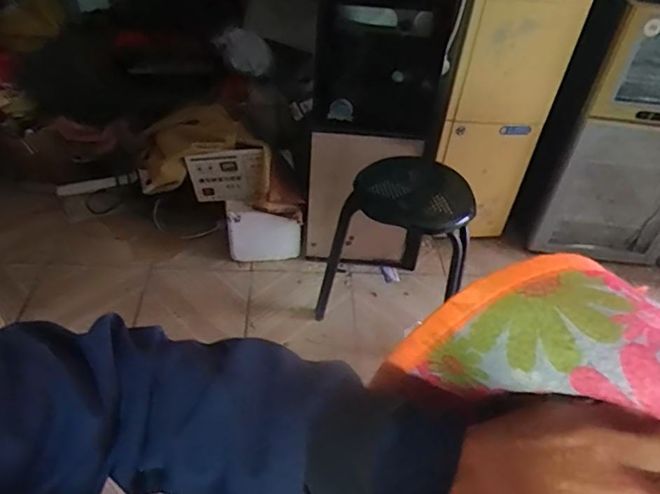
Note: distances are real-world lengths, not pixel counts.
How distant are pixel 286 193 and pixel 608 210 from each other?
1.005 m

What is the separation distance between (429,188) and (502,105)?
11.51 inches

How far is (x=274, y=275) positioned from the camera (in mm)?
1504

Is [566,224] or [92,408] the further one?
[566,224]

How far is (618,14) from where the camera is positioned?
46.78 inches

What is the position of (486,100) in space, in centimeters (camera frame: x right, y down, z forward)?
(39.1, -36.6, 131.7)

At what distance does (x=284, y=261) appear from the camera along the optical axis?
1533 mm

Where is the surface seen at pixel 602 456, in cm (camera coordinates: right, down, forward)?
(12.8, 9.9, 24.8)

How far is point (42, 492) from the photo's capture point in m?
0.284

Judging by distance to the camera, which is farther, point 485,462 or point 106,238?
point 106,238

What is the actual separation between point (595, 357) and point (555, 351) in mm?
17

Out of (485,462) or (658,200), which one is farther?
(658,200)

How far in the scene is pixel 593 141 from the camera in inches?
61.28

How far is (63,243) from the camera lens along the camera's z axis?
4.962 feet

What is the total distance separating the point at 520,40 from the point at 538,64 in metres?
0.083

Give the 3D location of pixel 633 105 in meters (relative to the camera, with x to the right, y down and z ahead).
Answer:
(0.764, -0.358, 1.330)

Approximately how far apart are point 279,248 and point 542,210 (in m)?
0.772

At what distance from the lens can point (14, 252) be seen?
4.858ft

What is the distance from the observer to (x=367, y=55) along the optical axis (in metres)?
1.155

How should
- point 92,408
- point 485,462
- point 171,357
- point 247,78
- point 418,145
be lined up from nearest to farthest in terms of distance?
1. point 485,462
2. point 92,408
3. point 171,357
4. point 418,145
5. point 247,78

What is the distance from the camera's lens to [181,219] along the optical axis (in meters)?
1.508

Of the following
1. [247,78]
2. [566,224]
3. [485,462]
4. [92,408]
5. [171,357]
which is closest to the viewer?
[485,462]

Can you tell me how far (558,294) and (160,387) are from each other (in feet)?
0.770
